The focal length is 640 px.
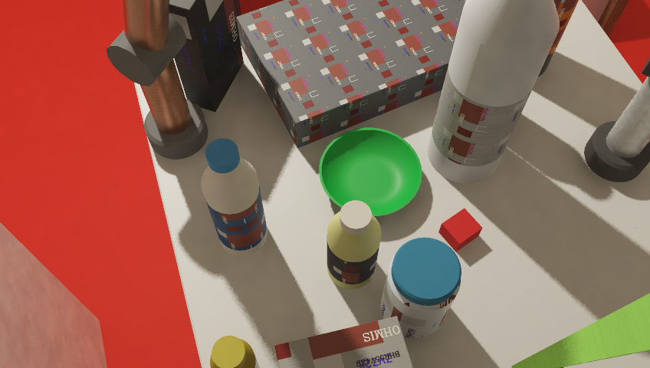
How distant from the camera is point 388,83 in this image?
77.3cm

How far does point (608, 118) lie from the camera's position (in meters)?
0.813

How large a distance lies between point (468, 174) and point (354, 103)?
0.159m

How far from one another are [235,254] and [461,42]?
33.3cm

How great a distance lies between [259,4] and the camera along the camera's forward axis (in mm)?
2181

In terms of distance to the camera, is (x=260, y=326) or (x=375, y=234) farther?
(x=260, y=326)

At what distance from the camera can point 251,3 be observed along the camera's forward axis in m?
2.183

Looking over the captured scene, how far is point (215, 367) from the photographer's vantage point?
585 mm

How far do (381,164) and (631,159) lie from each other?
290mm

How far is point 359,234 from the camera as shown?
61.0cm

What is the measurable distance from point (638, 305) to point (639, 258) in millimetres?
521

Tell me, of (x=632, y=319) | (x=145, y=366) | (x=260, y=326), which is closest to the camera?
(x=632, y=319)

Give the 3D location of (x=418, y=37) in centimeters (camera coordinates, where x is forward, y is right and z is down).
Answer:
(80.9, 11.9, -18.5)

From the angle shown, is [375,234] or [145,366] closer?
[375,234]

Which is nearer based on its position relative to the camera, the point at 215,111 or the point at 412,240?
the point at 412,240

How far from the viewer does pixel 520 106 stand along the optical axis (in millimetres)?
650

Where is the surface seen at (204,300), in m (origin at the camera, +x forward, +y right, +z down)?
(0.695, -0.131, 0.127)

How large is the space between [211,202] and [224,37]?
24.5 centimetres

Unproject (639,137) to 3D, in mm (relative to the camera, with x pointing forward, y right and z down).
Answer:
(706, 348, -51)

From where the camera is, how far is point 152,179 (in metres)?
1.844

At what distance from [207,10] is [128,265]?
1.161 metres

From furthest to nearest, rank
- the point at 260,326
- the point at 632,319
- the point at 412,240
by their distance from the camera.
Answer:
the point at 260,326 > the point at 412,240 > the point at 632,319

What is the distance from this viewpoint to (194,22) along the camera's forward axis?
0.681 metres
